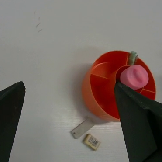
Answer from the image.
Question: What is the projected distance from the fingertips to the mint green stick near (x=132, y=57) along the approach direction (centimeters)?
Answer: 16.8 centimeters

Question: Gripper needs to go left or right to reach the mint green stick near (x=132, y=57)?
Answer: right

